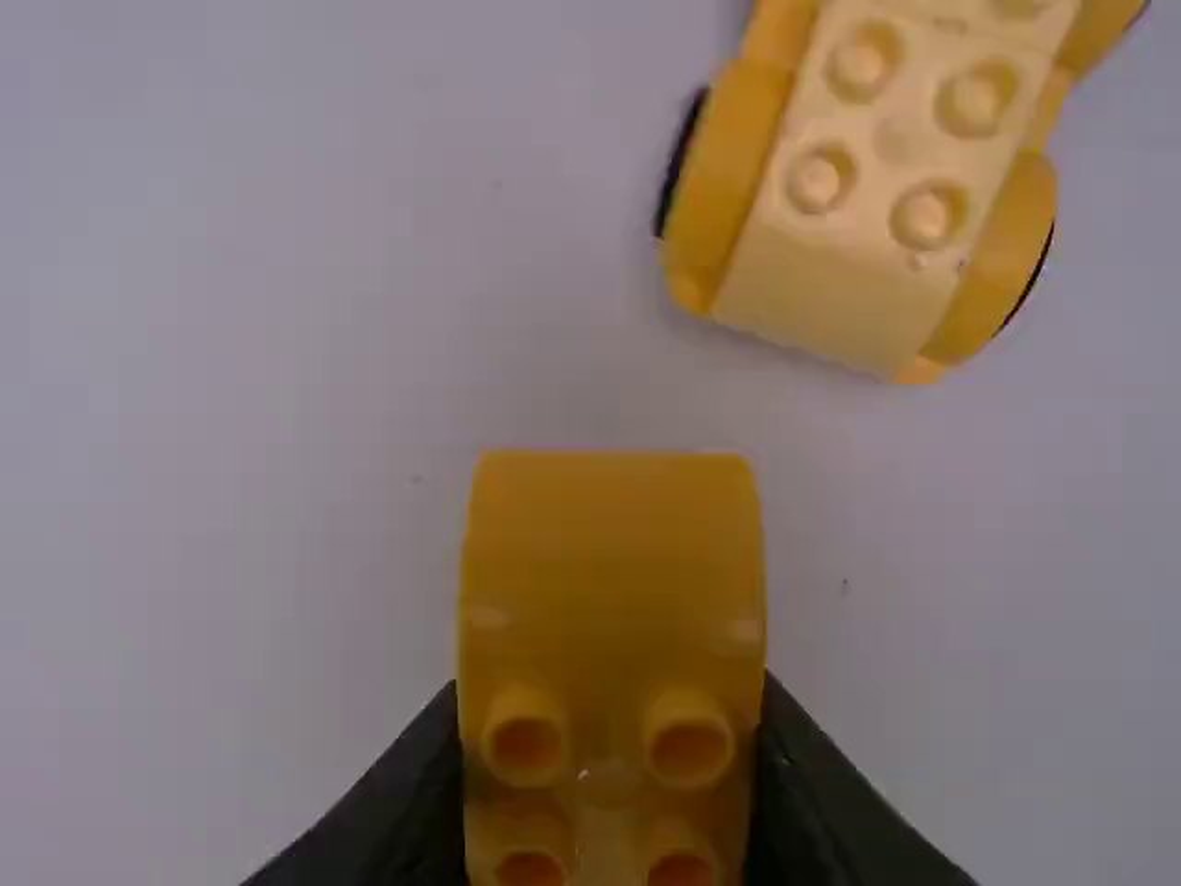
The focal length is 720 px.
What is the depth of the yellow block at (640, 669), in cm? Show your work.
True size ≈ 3.2 cm
Endpoints: (460, 669), (763, 669)
Size in pixels = 763 − 460 = 303 px
Depth = focal length × true size / size in pixels = 720 × 3.2 / 303 = 7.6 cm
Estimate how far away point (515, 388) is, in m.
0.16
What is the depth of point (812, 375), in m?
0.15
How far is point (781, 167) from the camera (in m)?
0.11
